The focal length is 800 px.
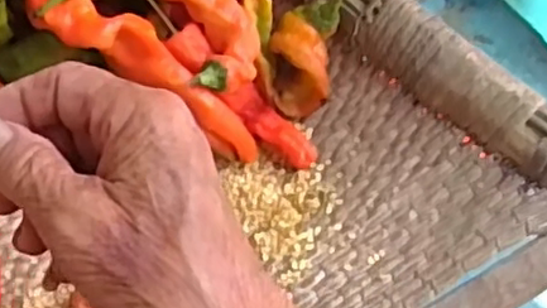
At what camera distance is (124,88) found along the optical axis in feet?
0.86

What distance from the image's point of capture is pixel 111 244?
23.5cm

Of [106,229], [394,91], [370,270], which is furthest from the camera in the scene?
[394,91]

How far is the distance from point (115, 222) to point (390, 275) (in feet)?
0.68

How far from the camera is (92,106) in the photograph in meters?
0.26

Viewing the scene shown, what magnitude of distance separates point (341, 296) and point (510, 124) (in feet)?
0.42

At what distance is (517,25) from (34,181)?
92.9 cm

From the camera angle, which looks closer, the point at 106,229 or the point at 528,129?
the point at 106,229

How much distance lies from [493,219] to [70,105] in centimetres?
24.3

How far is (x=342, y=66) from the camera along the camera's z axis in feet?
1.56

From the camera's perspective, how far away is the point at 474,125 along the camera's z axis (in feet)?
1.43

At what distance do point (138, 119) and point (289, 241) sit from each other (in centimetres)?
18.9

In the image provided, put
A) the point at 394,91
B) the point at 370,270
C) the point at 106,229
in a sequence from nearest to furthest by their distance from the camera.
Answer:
the point at 106,229 < the point at 370,270 < the point at 394,91

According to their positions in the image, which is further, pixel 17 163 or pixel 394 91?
pixel 394 91

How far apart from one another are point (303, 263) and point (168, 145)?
0.604 ft

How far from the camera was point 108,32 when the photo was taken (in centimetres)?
42.7

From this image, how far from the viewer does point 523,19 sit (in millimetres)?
1058

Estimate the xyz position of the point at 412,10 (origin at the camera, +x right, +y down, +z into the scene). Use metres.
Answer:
(0.078, -0.081, 0.451)

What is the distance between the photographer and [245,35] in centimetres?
44.2

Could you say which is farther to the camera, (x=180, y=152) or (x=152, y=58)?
(x=152, y=58)

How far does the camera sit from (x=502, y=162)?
1.419 feet

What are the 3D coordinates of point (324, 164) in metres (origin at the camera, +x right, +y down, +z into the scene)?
(0.029, 0.006, 0.462)

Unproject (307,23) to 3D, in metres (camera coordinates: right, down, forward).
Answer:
(0.020, -0.075, 0.457)
